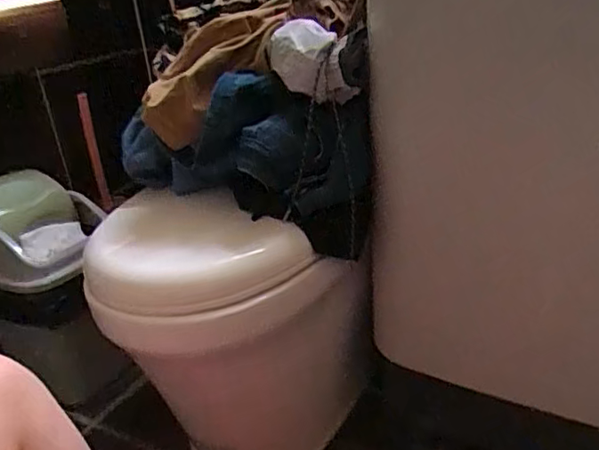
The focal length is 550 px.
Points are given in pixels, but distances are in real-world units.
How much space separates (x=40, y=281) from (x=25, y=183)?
8.86 inches

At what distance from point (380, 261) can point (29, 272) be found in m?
0.63

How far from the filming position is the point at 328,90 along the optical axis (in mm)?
682

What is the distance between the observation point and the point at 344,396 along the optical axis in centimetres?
90.6

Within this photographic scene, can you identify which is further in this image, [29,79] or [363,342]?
[29,79]

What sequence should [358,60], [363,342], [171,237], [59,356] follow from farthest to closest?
[59,356] > [363,342] > [171,237] > [358,60]

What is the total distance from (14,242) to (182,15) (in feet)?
1.67

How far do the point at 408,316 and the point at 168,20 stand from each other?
569 mm

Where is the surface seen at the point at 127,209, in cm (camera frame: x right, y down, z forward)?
(-24.8, -2.2, 80.5)

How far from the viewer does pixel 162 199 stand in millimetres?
801

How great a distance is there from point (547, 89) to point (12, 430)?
0.67 m

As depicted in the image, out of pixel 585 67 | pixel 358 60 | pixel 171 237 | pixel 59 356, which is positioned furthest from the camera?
pixel 59 356

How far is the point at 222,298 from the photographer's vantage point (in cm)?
65.0

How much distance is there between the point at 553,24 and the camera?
57.9cm

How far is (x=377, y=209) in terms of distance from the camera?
74.9 centimetres

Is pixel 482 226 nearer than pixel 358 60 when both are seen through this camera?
No

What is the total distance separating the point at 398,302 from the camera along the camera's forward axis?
83.4 centimetres

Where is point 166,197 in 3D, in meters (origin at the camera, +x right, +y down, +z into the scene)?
(-0.192, -0.039, 0.805)

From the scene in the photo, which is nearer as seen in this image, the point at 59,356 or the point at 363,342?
the point at 363,342

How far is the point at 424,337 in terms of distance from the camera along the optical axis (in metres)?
0.85

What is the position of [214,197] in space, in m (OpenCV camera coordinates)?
(-0.119, -0.038, 0.777)

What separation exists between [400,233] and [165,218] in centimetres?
33.2

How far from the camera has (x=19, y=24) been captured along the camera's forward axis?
1033 millimetres
